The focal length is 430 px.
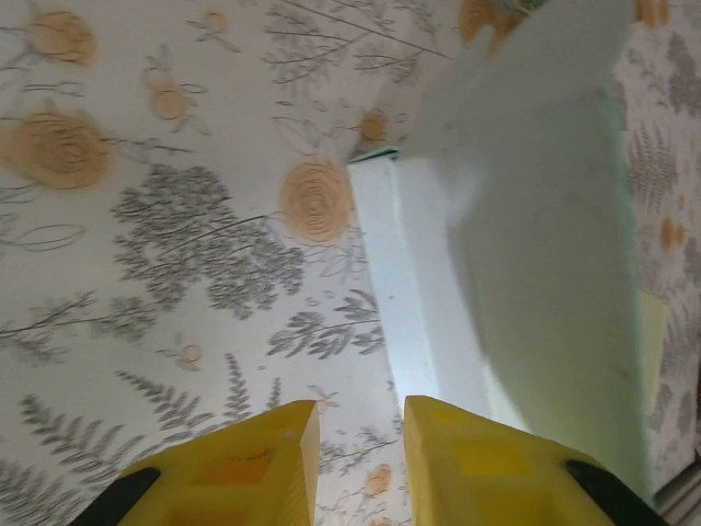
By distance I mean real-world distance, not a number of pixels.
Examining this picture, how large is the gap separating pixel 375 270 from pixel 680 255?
482mm

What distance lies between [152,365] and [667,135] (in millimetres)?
561

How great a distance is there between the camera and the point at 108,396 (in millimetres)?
163

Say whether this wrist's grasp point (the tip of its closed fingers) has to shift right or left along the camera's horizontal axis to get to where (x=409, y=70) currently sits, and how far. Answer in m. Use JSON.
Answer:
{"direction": "right", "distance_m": 0.030}

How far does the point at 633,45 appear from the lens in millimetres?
416

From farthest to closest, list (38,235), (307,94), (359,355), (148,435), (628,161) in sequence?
1. (628,161)
2. (359,355)
3. (307,94)
4. (148,435)
5. (38,235)

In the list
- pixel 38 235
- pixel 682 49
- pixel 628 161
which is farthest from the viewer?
pixel 682 49

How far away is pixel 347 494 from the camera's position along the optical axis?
0.762ft

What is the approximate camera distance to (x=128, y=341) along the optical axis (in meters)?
0.166

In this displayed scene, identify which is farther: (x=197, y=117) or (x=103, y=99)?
(x=197, y=117)

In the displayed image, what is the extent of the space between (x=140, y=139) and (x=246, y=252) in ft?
0.204

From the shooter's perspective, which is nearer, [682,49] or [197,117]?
[197,117]

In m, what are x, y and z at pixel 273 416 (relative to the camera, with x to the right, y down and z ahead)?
(-0.016, 0.030, 0.083)

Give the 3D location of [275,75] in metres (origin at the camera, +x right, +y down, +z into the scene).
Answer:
(-0.037, -0.087, 0.197)

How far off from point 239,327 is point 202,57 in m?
0.116

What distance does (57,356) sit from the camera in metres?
0.152

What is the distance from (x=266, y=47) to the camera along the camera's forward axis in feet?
0.634

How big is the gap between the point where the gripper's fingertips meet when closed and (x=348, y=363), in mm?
136

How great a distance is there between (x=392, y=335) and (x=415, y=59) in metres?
0.160

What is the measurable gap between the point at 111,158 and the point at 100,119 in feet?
0.046

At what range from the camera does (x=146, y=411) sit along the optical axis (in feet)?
0.559

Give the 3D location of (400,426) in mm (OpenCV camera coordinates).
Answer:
(27, 97, 253)

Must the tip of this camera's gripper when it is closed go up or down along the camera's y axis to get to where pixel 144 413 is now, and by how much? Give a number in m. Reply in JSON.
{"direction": "down", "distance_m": 0.026}

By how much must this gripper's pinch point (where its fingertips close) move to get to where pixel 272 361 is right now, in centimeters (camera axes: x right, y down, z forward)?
(-4.1, 1.2, 10.9)

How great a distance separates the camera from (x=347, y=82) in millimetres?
220

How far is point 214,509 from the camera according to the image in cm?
6.0
